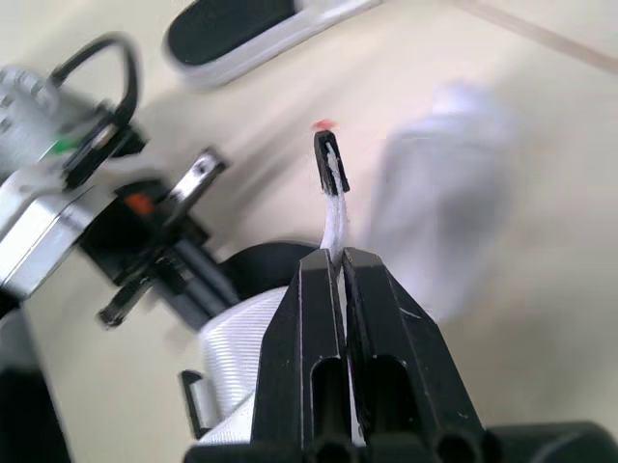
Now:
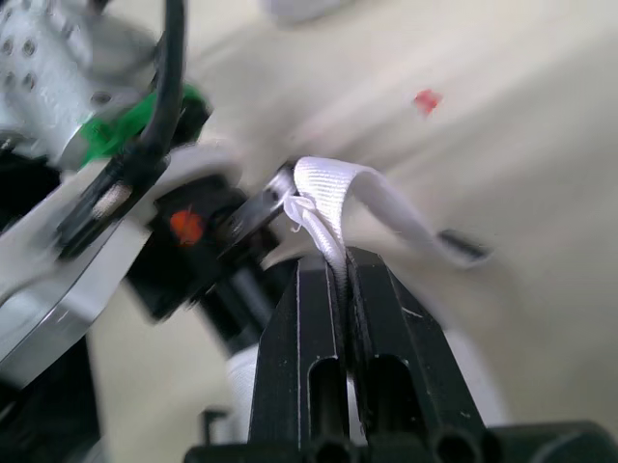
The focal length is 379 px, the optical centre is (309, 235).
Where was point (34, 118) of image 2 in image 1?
[24, 151]
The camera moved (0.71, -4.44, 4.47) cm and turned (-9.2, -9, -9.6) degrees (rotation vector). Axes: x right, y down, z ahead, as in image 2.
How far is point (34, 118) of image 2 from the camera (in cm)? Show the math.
Match in image 1: (24, 151)
Lens distortion: small
With the camera's turn undone = (24, 151) rotated by (9.2, 9, 9.6) degrees = (116, 55)
Parallax in x = 116 - 34 = 82 px
Pixels from centre = 116 - 309 = -193 px
Depth = (focal length * move right - pixels from centre * move ahead) / parallax = (379 * 0.71 - (-193) * 4.47) / 82 = (269.09 - (-862.71)) / 82 = 1131.8 / 82 = 13.8 cm
